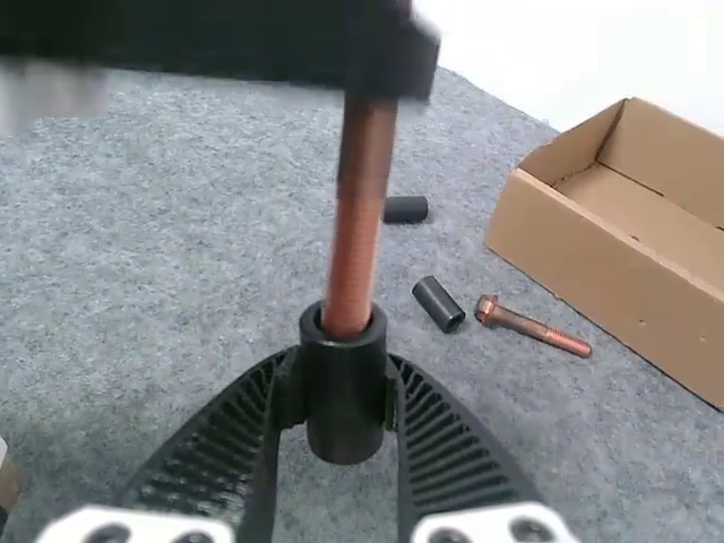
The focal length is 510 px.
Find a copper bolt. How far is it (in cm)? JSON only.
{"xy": [491, 313], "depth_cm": 31.8}
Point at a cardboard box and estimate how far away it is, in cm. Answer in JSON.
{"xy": [637, 198], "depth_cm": 43.7}
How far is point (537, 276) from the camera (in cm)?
34.9
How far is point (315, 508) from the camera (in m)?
0.24
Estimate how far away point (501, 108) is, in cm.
51.4
